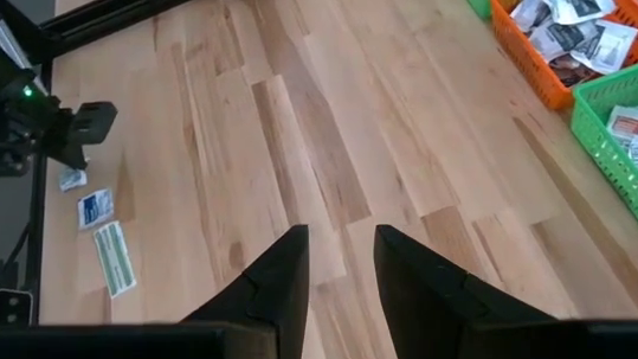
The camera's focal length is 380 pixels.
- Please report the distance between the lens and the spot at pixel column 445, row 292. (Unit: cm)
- around 6.7 centimeters
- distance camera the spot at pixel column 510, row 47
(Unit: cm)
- around 43.3 centimeters
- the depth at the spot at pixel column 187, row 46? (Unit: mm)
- around 571 millimeters
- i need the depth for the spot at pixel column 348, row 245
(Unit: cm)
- around 39.6 centimeters
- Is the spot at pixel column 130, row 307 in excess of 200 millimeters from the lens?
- yes
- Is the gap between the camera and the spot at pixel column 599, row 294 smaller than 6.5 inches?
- no
